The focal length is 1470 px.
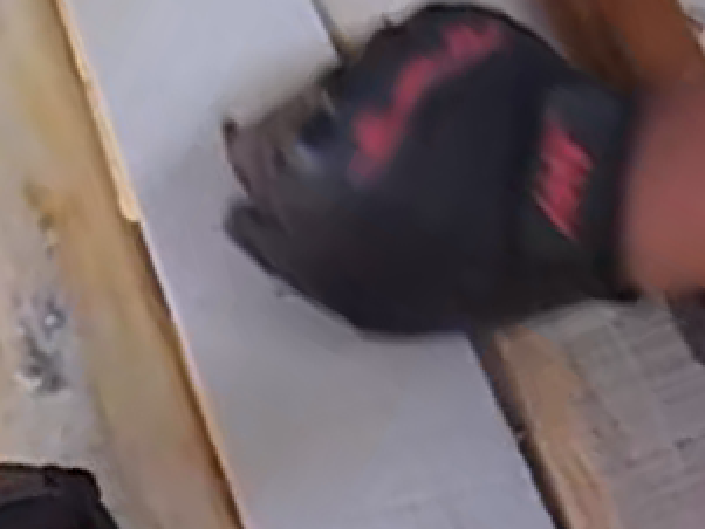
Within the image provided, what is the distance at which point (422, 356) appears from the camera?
0.48 m

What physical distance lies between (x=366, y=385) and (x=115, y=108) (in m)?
0.15

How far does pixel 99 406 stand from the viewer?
19.38 inches

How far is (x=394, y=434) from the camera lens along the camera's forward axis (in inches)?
18.55

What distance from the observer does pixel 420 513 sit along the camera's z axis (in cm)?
45.8

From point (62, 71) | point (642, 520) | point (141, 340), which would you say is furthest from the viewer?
point (62, 71)

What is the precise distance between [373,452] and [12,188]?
0.17 metres

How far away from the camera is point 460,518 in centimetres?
45.6

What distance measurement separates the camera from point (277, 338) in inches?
19.54

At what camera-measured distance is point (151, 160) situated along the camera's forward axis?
1.756 feet

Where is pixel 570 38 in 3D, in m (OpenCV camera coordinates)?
(0.079, -0.082, 0.527)

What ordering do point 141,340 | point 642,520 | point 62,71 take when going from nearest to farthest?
point 642,520 → point 141,340 → point 62,71

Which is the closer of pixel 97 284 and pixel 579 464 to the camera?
pixel 579 464

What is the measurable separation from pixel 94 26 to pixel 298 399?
0.18 metres

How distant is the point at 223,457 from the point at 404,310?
0.260 feet

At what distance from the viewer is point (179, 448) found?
48.3 cm

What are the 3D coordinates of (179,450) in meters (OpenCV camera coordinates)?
(-0.057, 0.061, 0.483)

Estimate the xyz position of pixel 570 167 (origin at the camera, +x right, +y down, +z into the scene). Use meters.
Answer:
(0.061, -0.027, 0.410)

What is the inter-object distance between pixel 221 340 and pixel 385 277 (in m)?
0.07

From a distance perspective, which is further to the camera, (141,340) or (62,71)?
(62,71)

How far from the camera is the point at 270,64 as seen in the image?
1.800 ft
